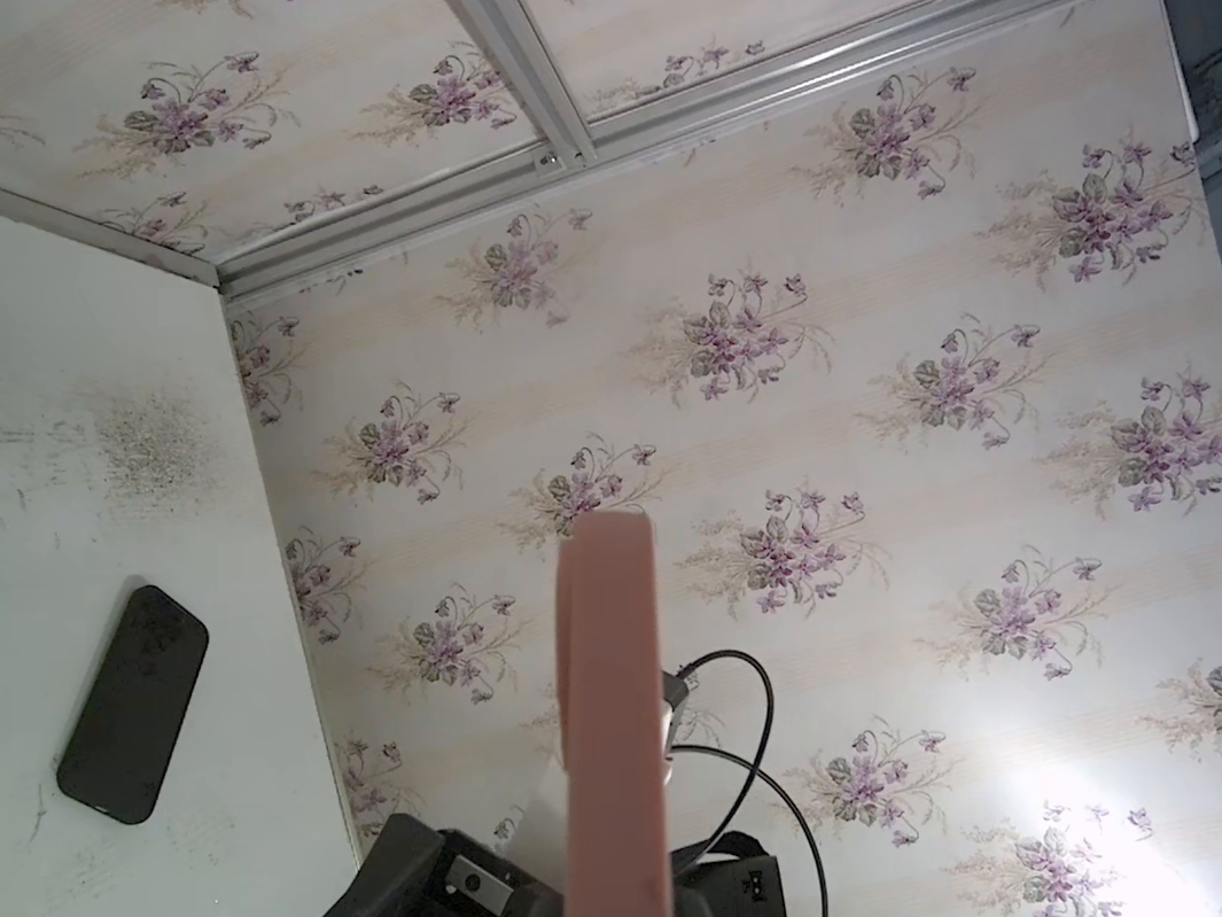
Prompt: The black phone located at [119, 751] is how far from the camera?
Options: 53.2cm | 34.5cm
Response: 53.2cm

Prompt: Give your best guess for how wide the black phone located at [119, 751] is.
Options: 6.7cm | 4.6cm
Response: 6.7cm

